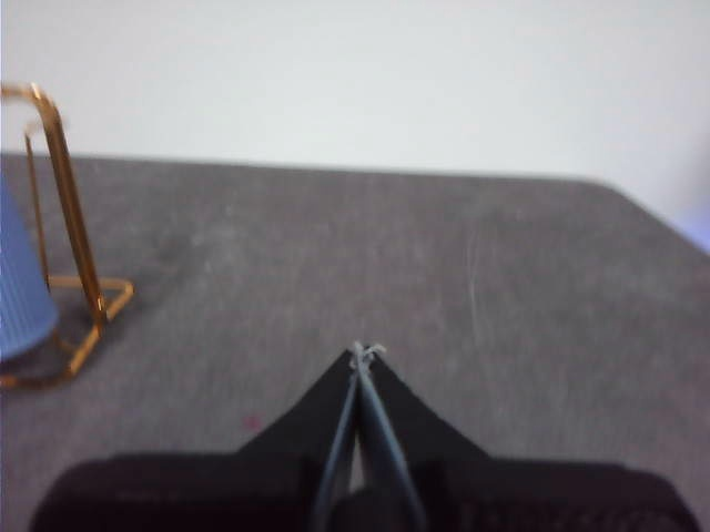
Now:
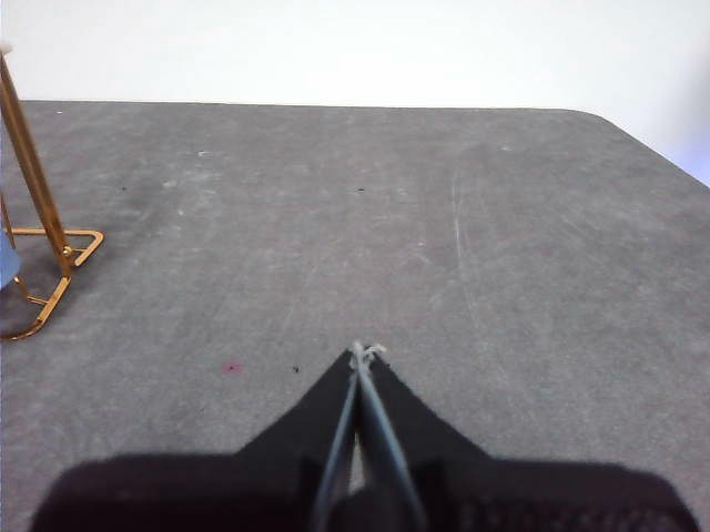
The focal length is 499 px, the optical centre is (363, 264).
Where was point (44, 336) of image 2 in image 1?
[74, 385]
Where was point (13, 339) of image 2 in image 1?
[45, 386]
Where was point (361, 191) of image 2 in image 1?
[379, 252]
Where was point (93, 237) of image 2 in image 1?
[124, 288]
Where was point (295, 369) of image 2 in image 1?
hidden
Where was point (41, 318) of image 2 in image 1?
[71, 366]
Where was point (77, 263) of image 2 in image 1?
[108, 314]
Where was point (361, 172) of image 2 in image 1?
[379, 233]
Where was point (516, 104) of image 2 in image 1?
[529, 172]
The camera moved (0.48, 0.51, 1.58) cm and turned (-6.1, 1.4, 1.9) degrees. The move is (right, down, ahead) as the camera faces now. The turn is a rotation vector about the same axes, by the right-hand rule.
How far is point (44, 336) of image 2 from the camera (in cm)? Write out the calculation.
In image 1: (74, 385)
Lens distortion: small
With the camera's turn undone = (74, 385) rotated by (6.1, -1.4, -1.9) degrees = (67, 341)
Shift in x = 67 - 44 = 23 px
Pixels from centre = 67 - 363 = -296 px
Depth = (focal length * move right - pixels from centre * move ahead) / shift = (499 * 0.48 - (-296) * 1.58) / 23 = (239.52 - (-467.68)) / 23 = 707.2 / 23 = 30.7 cm
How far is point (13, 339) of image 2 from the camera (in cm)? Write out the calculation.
In image 1: (45, 386)
Lens distortion: small
With the camera's turn undone = (45, 386) rotated by (6.1, -1.4, -1.9) degrees = (38, 343)
Shift in x = 38 - 13 = 25 px
Pixels from centre = 38 - 363 = -325 px
Depth = (focal length * move right - pixels from centre * move ahead) / shift = (499 * 0.48 - (-325) * 1.58) / 25 = (239.52 - (-513.5)) / 25 = 753.02 / 25 = 30.1 cm
